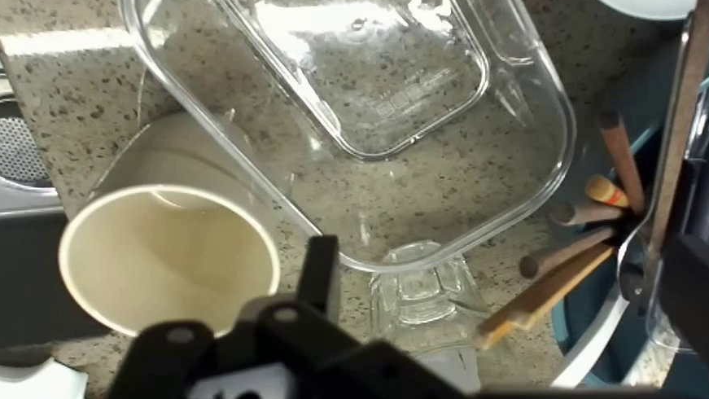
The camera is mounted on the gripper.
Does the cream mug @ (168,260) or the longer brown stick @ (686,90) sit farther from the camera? The cream mug
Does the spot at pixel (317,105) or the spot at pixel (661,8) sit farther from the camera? The spot at pixel (317,105)
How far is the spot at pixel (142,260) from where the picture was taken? 30.7 cm
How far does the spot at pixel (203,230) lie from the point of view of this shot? 34.0 cm
